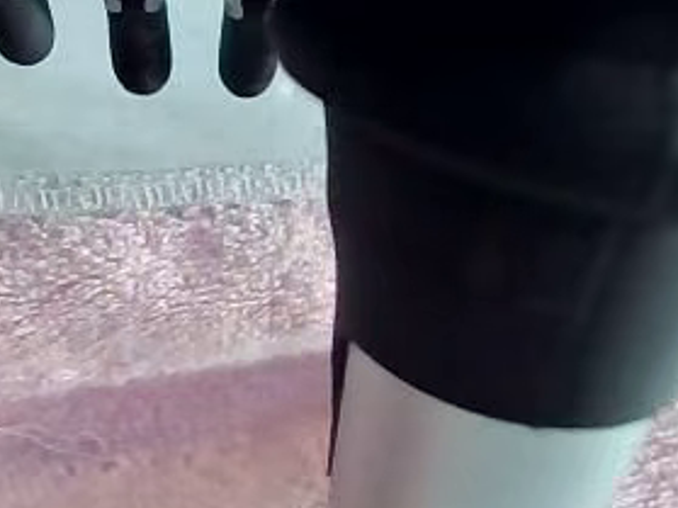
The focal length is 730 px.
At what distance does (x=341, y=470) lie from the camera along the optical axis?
79 mm

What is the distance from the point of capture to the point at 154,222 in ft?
0.61

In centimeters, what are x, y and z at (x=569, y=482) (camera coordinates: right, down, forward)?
(2.0, 1.9, 6.7)

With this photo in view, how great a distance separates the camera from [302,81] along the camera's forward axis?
6.3cm

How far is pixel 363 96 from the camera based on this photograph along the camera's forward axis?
0.185 ft

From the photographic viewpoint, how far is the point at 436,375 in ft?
0.21

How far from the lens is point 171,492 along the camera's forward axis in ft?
0.55

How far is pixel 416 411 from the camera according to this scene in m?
0.07

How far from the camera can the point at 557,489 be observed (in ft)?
0.22

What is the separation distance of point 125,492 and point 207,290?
0.05 meters

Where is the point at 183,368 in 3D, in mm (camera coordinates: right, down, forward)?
(-39, 28, 183)

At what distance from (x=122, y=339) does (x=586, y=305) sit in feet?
0.47

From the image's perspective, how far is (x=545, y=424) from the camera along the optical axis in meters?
0.06

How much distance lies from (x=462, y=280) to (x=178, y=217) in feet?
0.47

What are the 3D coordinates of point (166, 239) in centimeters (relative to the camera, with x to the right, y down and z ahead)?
(-4.5, -0.4, 18.8)

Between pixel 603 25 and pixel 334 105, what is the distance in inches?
0.84
